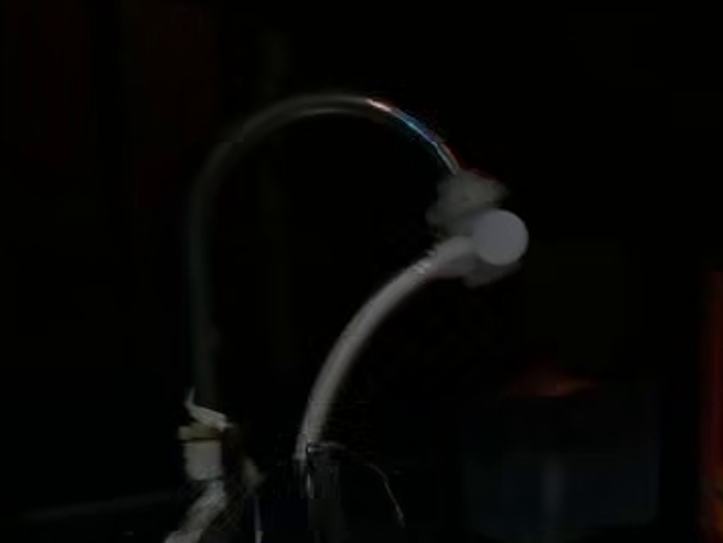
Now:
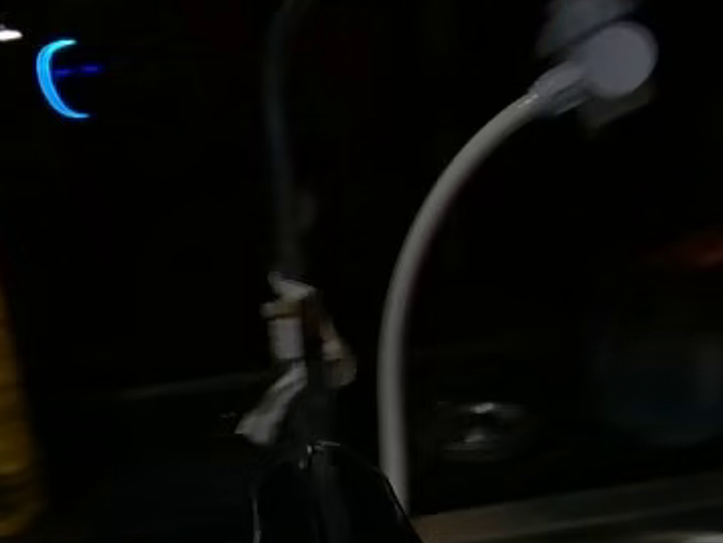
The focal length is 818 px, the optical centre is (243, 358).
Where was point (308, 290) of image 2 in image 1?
[220, 416]
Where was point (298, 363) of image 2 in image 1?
[217, 484]
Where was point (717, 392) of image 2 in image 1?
[565, 504]
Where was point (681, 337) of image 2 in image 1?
[536, 458]
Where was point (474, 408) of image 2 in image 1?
hidden
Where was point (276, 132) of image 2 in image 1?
[198, 273]
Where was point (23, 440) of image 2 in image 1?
out of view
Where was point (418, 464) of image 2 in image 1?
out of view
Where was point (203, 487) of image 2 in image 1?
out of view
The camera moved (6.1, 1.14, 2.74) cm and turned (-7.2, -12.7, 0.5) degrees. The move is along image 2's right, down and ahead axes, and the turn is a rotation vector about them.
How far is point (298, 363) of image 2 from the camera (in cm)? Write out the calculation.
In image 1: (217, 484)
Lens distortion: small
Without the rotation = (217, 484) rotated by (7.2, 12.7, -0.5) degrees = (400, 381)
Disparity in x = 400 − 298 = 102 px
Pixels from centre = 400 − 243 = 157 px
Depth = (focal length × move right − pixels from centre × move ahead) ÷ disparity = (818 × 6.1 − 157 × 2.74) ÷ 102 = (4989.8 − 430.18) ÷ 102 = 4559.62 ÷ 102 = 44.7 cm
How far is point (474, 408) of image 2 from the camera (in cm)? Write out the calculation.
In image 1: hidden, so can't triangulate
Depth ≈ 52.3 cm
